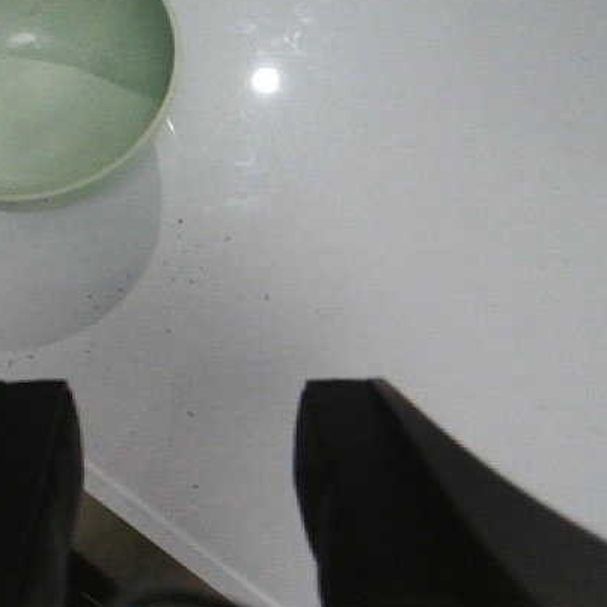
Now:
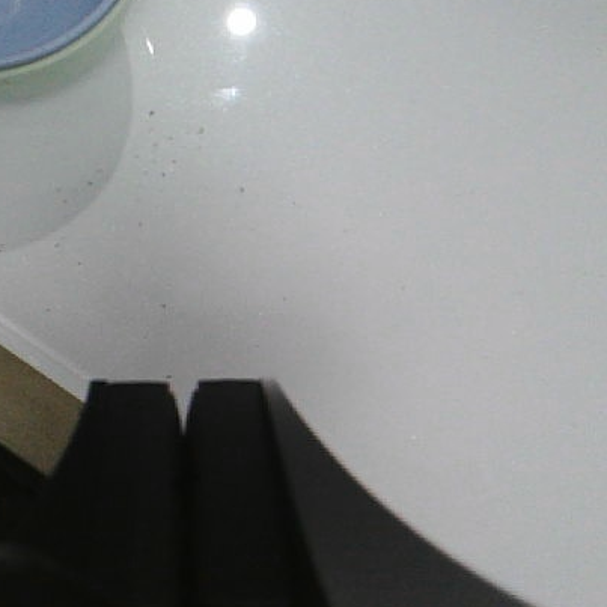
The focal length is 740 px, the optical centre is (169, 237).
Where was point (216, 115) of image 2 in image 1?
[241, 223]
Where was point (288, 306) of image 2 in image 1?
hidden
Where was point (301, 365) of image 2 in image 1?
hidden
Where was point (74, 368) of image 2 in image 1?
[103, 474]
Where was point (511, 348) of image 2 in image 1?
[534, 461]
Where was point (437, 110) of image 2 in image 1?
[456, 220]
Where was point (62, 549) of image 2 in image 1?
on the gripper
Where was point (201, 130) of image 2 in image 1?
[226, 238]
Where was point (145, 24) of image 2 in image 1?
[174, 135]
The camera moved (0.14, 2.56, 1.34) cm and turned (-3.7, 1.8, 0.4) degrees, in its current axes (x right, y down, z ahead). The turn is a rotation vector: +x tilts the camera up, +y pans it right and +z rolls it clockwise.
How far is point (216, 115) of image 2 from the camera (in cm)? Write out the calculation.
Match in image 1: (241, 223)
Lens distortion: small
With the camera's turn undone = (241, 223) rotated by (3.7, -1.8, -0.4) degrees = (218, 175)
Shift in y = 175 − 115 = 60 px
Pixels from centre = 175 − 237 = -62 px
Depth = (focal length × move down − pixels from centre × move ahead) ÷ shift = (740 × 2.56 − (-62) × 1.34) ÷ 60 = (1894.4 − (-83.08)) ÷ 60 = 1977.48 ÷ 60 = 33.0 cm
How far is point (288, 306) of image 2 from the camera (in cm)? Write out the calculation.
Match in image 1: hidden, so can't triangulate
Depth ≈ 30.9 cm
